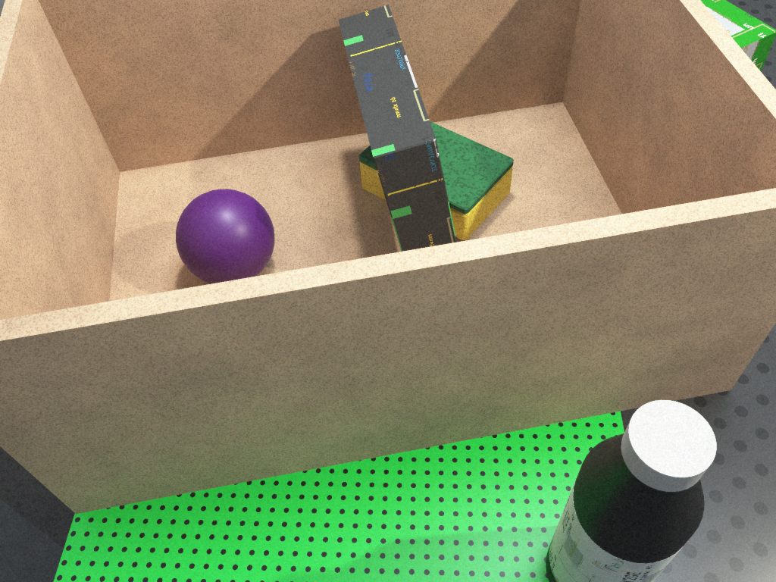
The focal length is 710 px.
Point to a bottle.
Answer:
(635, 499)

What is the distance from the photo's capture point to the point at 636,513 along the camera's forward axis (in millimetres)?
267

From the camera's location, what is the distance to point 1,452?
1.448m

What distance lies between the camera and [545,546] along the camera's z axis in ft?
1.267

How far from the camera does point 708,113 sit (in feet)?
1.279

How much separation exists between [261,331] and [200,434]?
0.093 m

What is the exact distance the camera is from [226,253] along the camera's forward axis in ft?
1.504

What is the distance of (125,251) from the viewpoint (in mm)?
531

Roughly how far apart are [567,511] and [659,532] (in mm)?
53

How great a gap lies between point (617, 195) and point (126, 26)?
0.372 metres

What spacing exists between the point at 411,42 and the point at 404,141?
174 millimetres

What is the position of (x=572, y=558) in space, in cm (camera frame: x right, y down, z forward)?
(8.4, 12.2, 32.4)

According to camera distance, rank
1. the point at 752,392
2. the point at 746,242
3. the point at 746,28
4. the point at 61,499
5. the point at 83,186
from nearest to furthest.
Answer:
the point at 746,242 < the point at 61,499 < the point at 752,392 < the point at 83,186 < the point at 746,28

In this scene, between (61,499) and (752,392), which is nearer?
(61,499)

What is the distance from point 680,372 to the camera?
1.333 ft

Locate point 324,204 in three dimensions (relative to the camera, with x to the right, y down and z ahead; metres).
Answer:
(-0.049, -0.067, 0.549)

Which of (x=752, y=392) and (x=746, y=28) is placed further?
(x=746, y=28)

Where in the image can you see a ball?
(224, 236)

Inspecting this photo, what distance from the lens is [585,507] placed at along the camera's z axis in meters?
0.287
